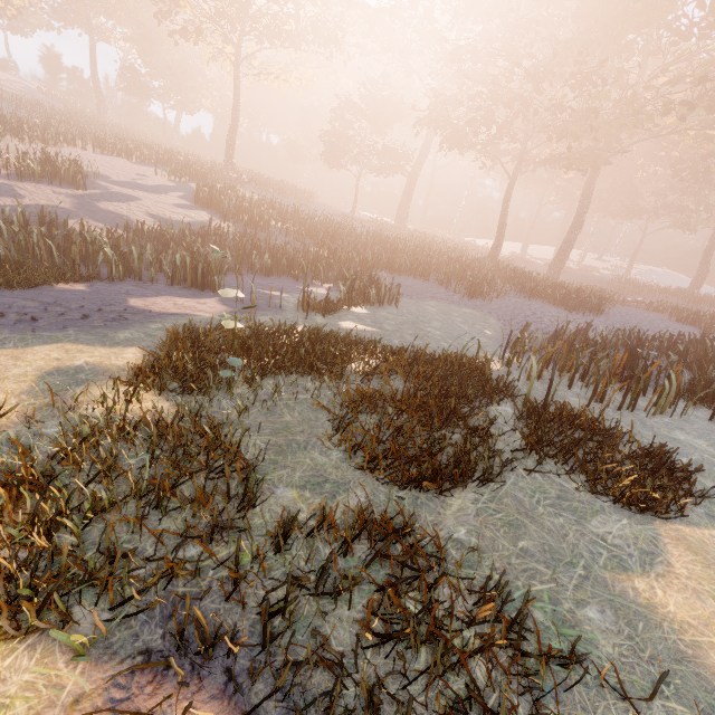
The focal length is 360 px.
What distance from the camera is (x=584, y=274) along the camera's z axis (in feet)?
160

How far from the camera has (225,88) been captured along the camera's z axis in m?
72.8

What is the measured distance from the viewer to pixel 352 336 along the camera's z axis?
31.3ft

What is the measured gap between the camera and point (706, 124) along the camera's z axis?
31484 mm

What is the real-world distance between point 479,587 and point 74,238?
589 inches

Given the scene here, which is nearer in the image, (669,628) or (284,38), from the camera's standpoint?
(669,628)

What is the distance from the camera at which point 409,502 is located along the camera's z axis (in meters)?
3.85

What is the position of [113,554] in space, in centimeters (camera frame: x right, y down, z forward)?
(-214, 173, 314)

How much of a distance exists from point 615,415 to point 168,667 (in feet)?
28.2

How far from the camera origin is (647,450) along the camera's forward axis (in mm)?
6047

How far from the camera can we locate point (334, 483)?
4.31m

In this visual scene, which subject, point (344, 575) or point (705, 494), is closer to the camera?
point (344, 575)

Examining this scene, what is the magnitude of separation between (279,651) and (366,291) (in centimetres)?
1345

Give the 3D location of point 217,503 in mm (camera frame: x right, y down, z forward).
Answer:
(-1362, 1416, 3473)

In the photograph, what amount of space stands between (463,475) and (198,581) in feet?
10.4

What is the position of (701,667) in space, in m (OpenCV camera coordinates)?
(2.76, 2.49, 2.88)

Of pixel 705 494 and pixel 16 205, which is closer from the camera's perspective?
pixel 705 494

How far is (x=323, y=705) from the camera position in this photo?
2344 mm

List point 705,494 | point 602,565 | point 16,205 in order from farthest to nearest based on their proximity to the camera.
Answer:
point 16,205 → point 705,494 → point 602,565

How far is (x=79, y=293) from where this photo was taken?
942 centimetres

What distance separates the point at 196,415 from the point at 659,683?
5.04 m

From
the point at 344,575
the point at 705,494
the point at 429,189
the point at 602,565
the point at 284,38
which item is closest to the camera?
the point at 344,575

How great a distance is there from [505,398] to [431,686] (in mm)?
5802
